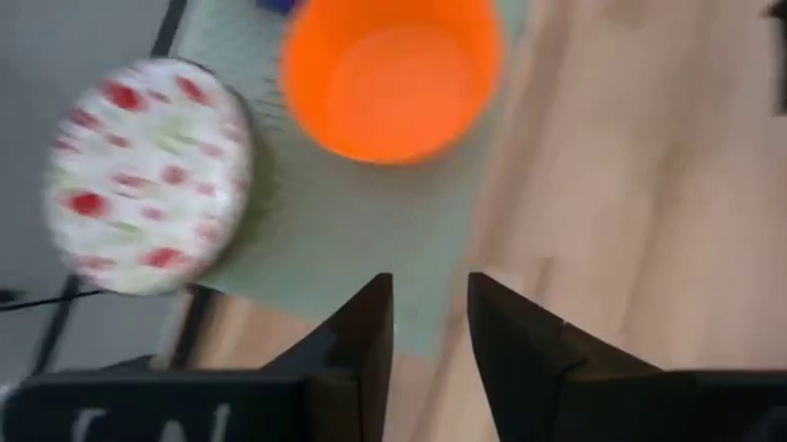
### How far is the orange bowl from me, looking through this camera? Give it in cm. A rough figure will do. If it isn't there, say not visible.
25 centimetres

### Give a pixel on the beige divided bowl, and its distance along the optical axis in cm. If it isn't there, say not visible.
not visible

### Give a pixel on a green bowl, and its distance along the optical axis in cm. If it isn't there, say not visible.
not visible

